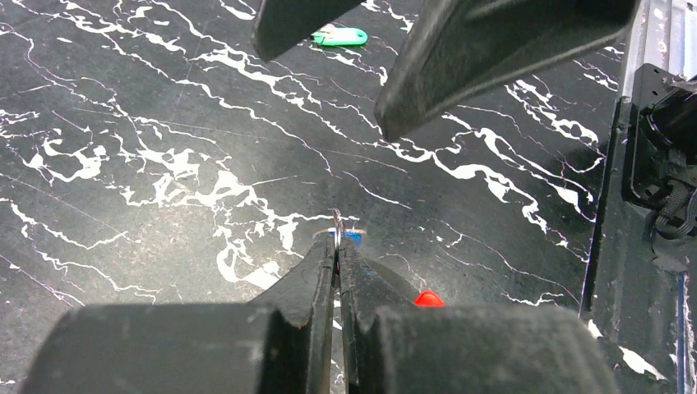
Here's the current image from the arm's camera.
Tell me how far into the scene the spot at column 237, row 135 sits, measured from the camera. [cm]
24.8 cm
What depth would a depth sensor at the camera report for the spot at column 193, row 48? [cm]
27.9 cm
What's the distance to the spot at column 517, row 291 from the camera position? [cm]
23.1 cm
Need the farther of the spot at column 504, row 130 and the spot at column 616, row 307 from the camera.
the spot at column 504, row 130
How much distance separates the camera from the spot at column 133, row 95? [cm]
24.8 cm
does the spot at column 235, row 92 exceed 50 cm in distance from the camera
no
